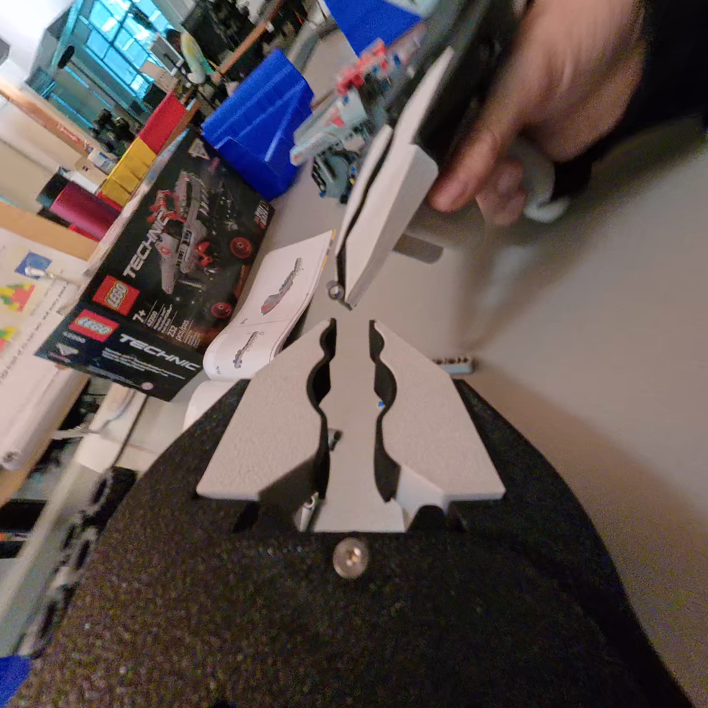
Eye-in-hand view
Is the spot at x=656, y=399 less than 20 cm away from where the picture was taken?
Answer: yep
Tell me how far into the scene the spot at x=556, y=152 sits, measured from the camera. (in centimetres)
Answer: I'd estimate 15.5 cm.
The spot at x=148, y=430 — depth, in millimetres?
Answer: That's 392 mm.
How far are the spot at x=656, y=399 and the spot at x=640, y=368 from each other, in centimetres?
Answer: Around 1.5 cm.
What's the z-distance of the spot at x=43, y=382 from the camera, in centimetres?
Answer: The spot at x=43, y=382 sits about 33.9 cm away.
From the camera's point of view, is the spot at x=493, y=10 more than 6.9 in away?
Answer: nope
